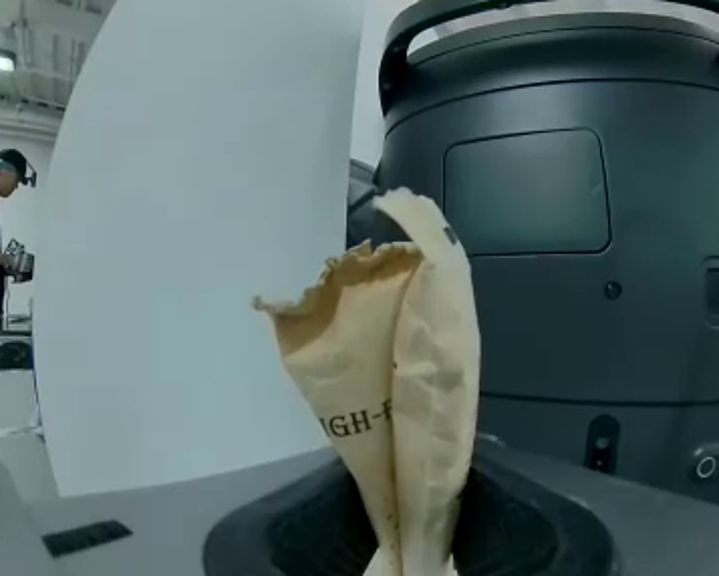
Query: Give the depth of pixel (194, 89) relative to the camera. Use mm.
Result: It's about 196 millimetres away.
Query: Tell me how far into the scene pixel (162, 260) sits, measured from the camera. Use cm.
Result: Around 19.1 centimetres.
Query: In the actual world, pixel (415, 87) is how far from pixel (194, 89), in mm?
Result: Just about 259 millimetres.
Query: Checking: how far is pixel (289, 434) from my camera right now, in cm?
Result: The depth is 25.9 centimetres.
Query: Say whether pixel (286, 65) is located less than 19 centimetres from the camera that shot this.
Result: no
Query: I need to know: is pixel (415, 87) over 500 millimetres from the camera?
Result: no
